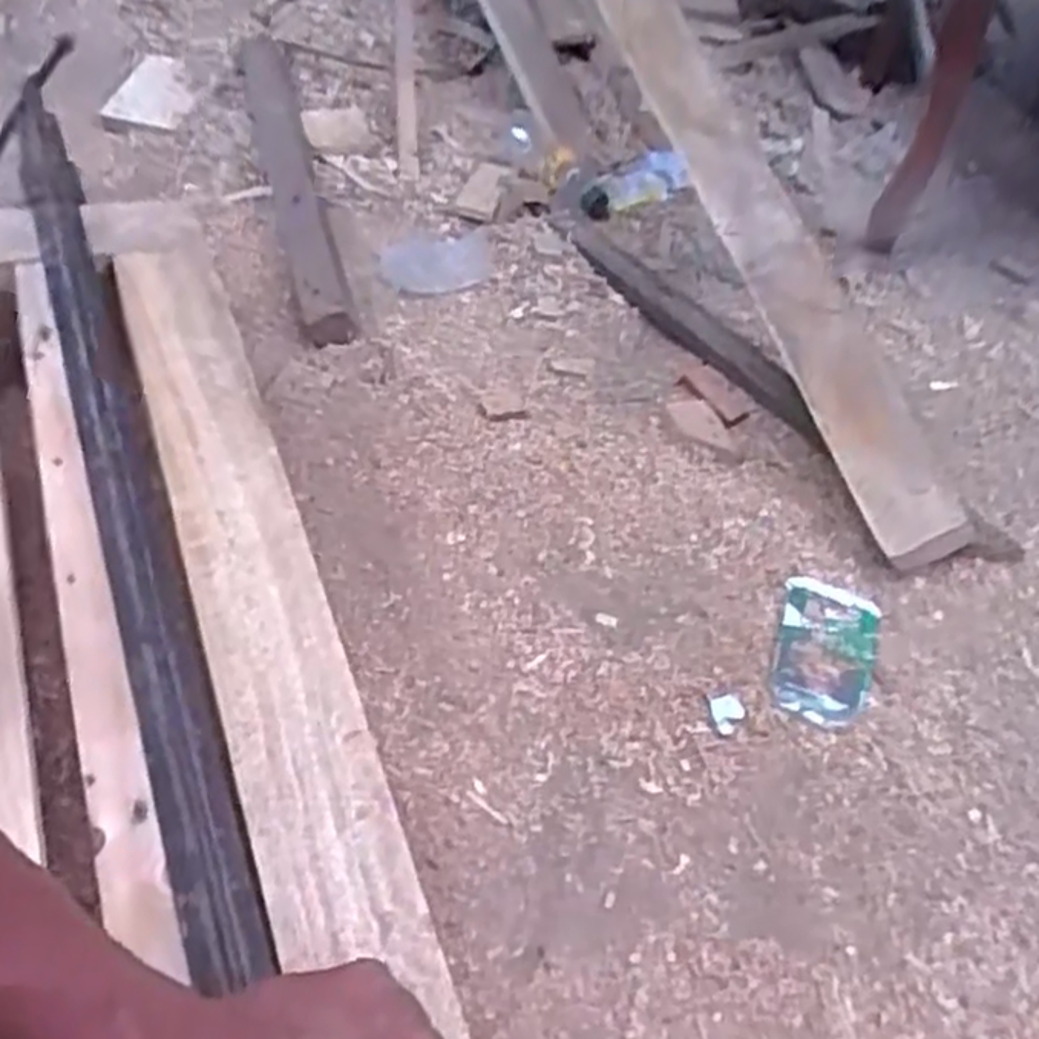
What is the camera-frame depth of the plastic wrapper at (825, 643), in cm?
77.3
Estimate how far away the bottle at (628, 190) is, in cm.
118.6
